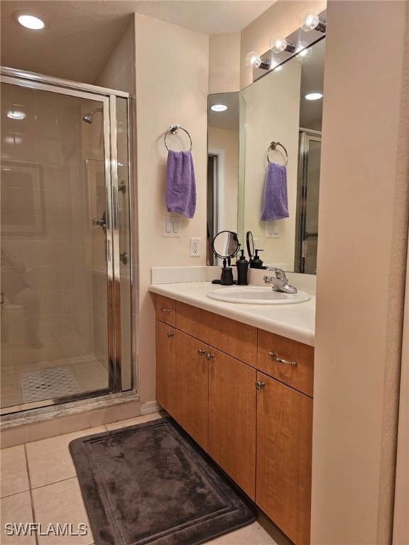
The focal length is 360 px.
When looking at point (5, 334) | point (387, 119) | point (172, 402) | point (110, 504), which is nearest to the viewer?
point (387, 119)

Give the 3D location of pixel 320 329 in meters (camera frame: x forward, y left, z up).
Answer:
(0.90, -0.29, -0.14)

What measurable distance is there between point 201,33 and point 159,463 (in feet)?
8.33

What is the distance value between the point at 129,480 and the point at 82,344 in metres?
1.35

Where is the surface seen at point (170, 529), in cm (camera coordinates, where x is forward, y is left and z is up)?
(134, 13, -97)

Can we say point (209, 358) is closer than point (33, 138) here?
Yes

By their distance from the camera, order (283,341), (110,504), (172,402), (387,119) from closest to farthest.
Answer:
(387,119) < (283,341) < (110,504) < (172,402)

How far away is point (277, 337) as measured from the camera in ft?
3.93

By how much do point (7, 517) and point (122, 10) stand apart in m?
2.58

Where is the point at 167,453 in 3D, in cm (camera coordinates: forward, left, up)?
(183, 19, -93)

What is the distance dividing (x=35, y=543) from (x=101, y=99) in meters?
2.21

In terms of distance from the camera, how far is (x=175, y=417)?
79.1 inches

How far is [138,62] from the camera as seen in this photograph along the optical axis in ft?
6.93

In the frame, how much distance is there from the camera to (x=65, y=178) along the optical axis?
9.39 ft

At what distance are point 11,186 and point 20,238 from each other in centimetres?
39

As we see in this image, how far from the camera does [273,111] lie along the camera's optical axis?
206cm

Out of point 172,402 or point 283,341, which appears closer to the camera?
point 283,341

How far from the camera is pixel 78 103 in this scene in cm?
229

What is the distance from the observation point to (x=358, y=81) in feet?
2.48

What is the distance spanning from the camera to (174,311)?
197 cm

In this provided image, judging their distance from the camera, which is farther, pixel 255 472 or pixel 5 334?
pixel 5 334

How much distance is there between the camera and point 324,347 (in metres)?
0.89

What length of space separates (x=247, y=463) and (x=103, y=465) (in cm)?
77
